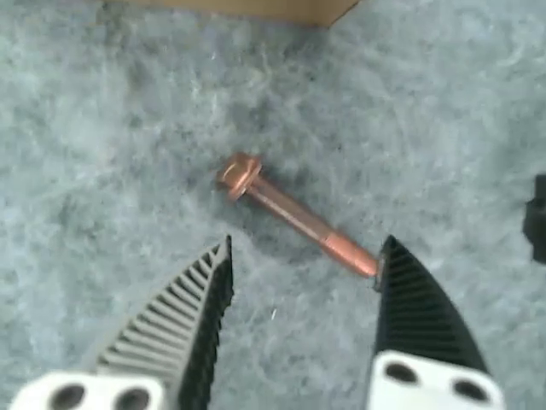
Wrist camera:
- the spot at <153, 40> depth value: 12.8cm
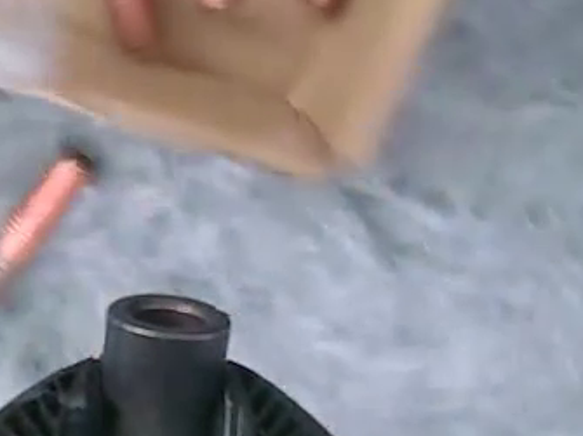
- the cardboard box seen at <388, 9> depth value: 14.2cm
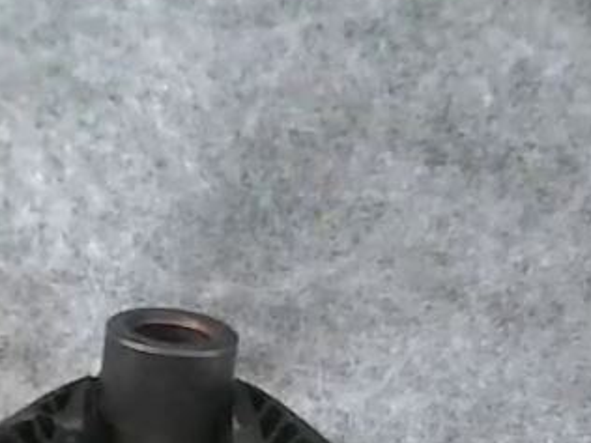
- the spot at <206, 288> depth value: 14.4cm
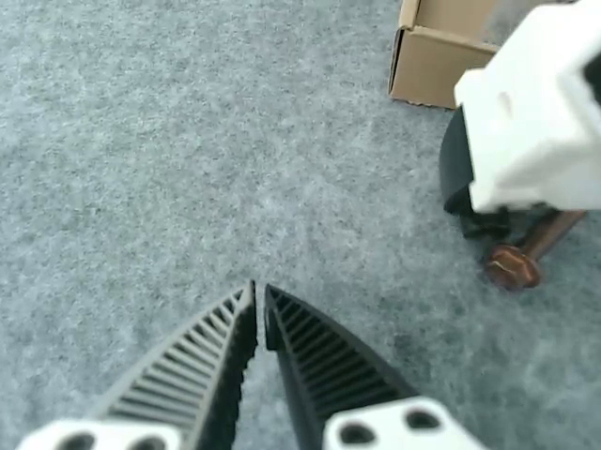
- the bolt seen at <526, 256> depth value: 16.0cm
